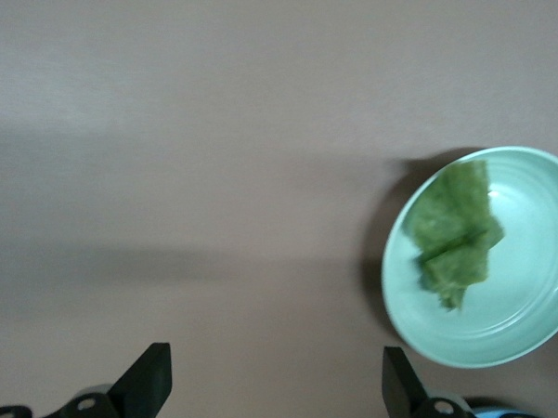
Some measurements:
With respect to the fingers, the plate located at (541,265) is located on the right.
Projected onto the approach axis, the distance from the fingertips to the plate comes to 16.7 centimeters.
